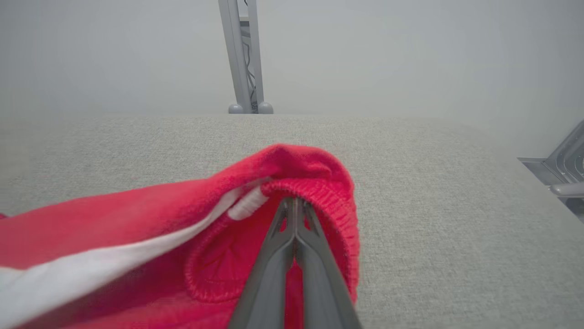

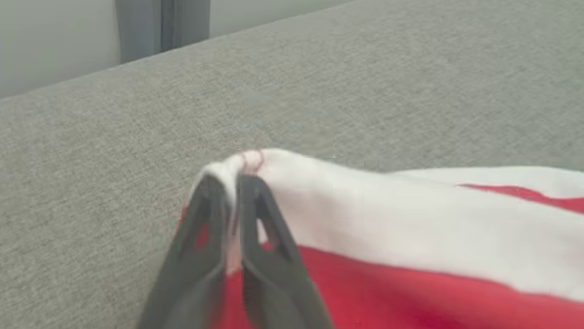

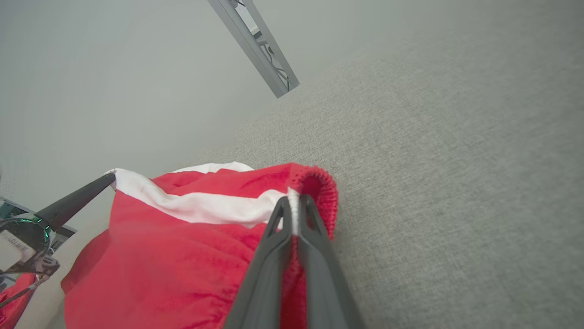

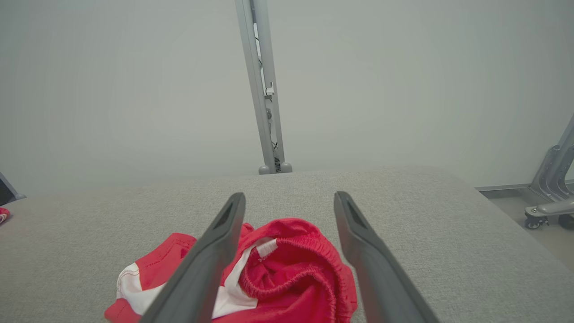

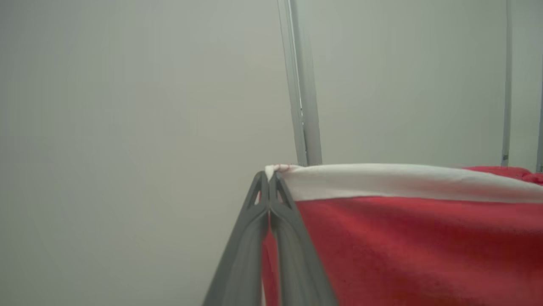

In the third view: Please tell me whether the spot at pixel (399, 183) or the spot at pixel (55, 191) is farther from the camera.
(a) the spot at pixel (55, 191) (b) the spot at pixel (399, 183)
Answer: (a) the spot at pixel (55, 191)
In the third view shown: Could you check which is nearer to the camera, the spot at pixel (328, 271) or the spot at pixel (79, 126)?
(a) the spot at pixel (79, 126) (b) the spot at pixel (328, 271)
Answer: (b) the spot at pixel (328, 271)
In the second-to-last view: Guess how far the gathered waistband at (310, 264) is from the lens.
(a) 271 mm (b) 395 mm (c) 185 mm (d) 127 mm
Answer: (c) 185 mm
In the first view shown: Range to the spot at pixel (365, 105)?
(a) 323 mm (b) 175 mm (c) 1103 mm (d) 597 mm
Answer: (d) 597 mm
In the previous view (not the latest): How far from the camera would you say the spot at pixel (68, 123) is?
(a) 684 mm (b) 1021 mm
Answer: (a) 684 mm
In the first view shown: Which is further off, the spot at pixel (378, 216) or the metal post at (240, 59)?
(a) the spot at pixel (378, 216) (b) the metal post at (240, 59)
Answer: (b) the metal post at (240, 59)
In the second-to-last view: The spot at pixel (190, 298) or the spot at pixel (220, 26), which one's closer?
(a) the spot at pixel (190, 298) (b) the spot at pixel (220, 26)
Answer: (a) the spot at pixel (190, 298)
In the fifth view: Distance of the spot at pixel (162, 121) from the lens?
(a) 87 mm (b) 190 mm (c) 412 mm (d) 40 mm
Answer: (c) 412 mm
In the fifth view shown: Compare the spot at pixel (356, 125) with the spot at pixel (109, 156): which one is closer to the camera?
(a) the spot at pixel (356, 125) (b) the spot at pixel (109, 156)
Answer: (b) the spot at pixel (109, 156)
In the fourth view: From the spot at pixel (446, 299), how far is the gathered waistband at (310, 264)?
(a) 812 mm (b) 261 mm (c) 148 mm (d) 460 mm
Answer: (c) 148 mm
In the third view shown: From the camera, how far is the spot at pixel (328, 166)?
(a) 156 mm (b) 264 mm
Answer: (a) 156 mm
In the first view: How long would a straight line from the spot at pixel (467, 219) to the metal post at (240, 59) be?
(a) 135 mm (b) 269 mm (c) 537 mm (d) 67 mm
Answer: (c) 537 mm
